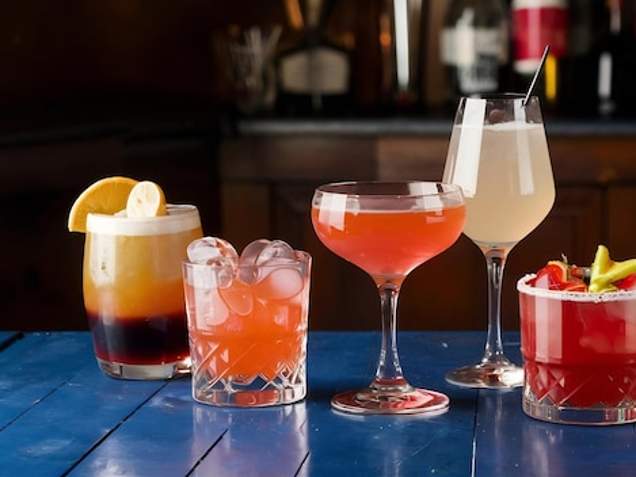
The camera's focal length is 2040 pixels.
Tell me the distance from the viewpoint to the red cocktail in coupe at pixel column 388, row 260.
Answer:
4.5 feet
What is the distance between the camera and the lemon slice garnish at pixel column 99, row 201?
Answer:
4.8 feet
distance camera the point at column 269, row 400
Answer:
4.4 feet
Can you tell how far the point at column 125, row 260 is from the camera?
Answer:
4.7 feet
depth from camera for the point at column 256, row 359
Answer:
4.4 feet
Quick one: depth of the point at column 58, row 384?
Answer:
4.6 feet
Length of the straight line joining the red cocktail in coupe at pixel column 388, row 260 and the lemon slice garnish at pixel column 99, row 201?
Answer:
0.7 feet
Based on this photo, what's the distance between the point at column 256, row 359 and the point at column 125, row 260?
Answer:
0.4 feet
